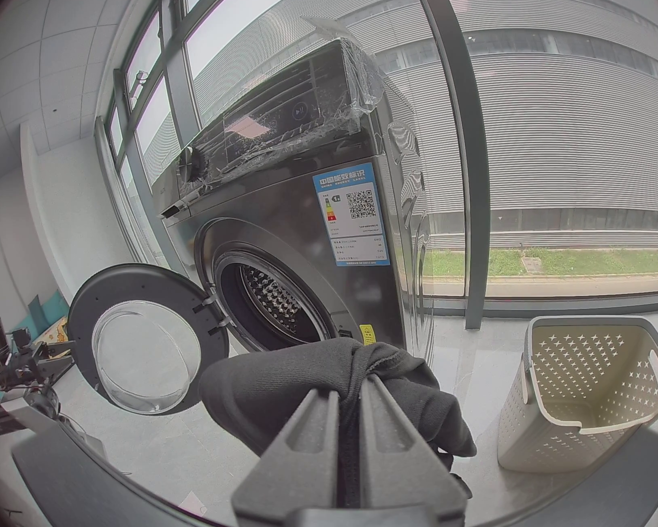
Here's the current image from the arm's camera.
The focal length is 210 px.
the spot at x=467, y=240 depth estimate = 68 cm
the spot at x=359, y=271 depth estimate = 25 cm
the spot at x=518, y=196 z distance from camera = 54 cm
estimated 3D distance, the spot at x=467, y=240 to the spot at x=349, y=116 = 73 cm
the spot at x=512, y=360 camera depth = 55 cm
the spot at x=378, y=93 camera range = 17 cm
